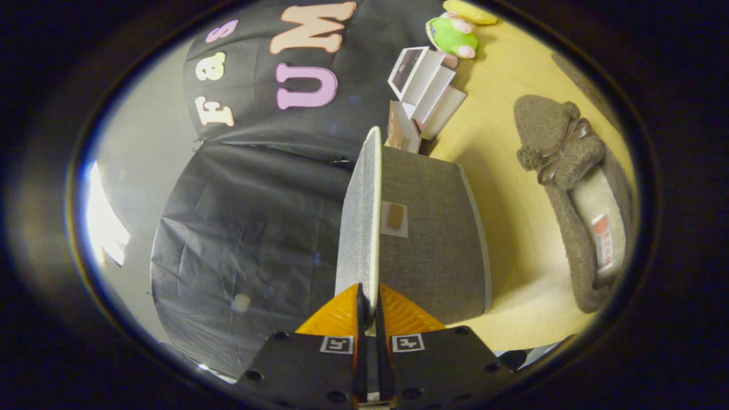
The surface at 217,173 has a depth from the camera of 34 inches.
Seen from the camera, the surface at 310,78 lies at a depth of 24 inches.
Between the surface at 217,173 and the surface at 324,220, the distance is 31 inches.
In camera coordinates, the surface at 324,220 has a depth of 36 inches.
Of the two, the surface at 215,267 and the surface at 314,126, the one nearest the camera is the surface at 215,267.
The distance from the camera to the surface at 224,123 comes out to 32 inches.
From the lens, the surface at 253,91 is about 25 inches away.
